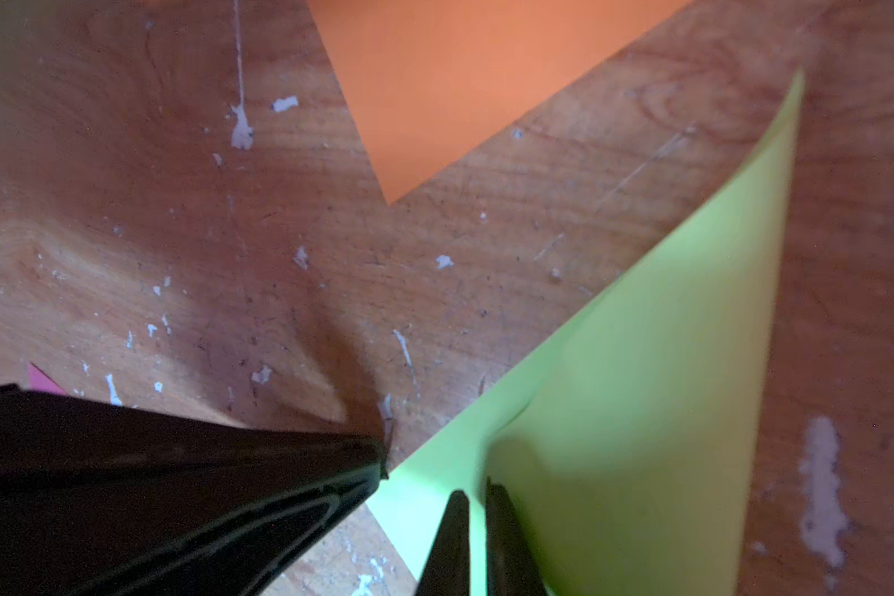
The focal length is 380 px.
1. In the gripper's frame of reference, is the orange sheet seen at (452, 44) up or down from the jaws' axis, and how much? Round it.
It's 4 in up in the gripper's frame.
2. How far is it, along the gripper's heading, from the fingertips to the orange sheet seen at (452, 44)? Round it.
2 in ahead.
